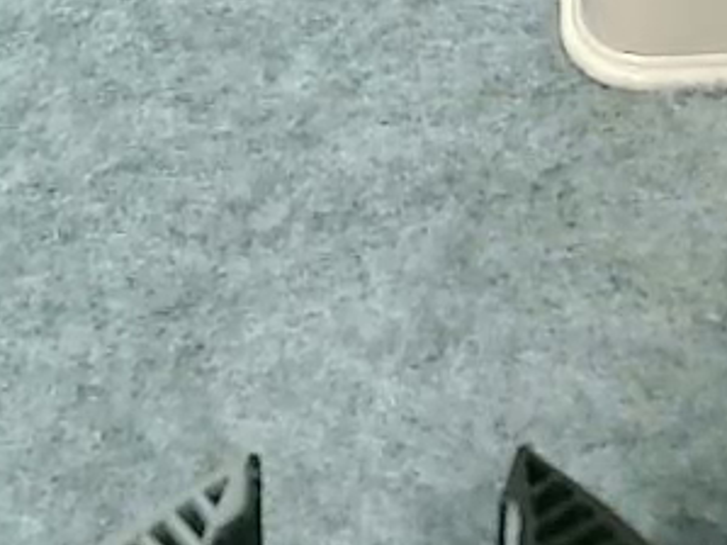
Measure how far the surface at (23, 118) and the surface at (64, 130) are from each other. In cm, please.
approximately 1.1 centimetres

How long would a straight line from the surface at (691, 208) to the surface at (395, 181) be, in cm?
approximately 5.4 centimetres

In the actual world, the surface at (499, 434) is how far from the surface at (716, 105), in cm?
approximately 7.5 centimetres

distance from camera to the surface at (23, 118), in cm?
approximately 22.5 centimetres

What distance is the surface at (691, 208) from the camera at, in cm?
approximately 19.9 centimetres

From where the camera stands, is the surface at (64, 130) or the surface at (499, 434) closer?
the surface at (499, 434)

